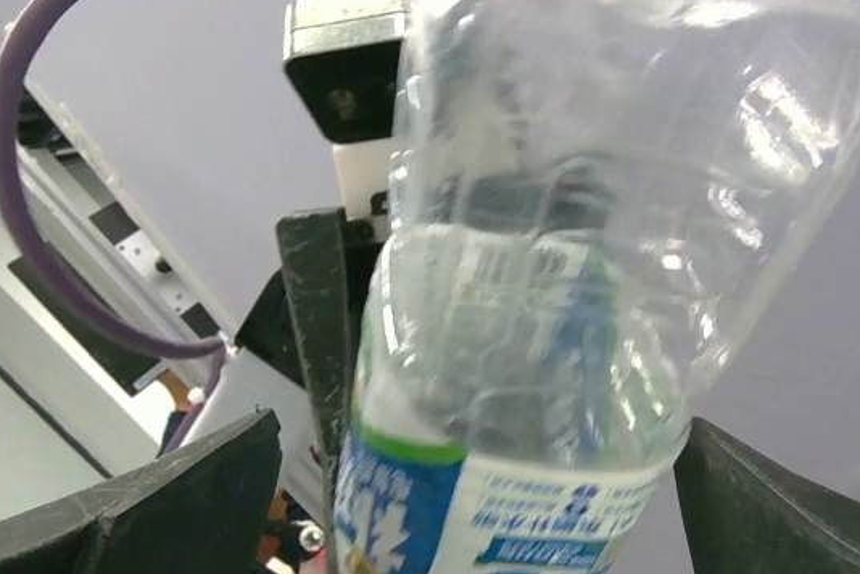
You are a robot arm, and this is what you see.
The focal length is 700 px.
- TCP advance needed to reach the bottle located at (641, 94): 0.6cm
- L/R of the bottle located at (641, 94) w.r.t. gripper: right
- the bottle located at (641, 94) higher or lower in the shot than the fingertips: higher
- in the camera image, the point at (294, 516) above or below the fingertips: below
